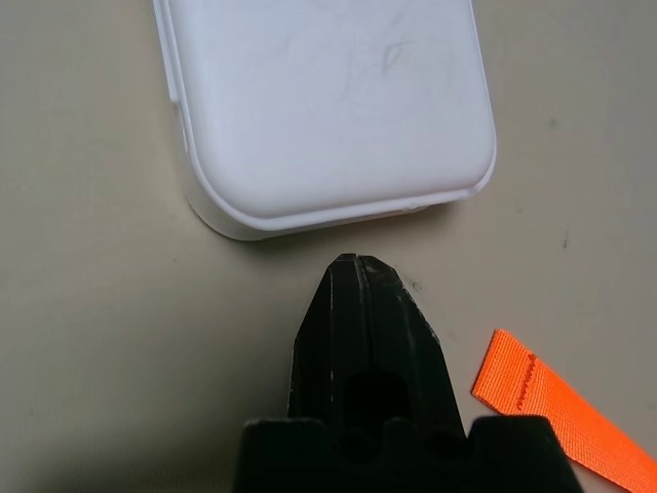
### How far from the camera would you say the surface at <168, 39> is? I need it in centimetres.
I'd say 10.1 cm.

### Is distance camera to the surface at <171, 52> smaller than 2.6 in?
No.

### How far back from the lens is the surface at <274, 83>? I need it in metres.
I'd say 0.095 m.

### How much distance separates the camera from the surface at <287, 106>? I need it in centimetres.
About 9.4 cm.

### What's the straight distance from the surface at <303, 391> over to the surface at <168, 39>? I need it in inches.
Just about 3.6 in.

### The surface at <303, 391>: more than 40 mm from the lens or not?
Yes.

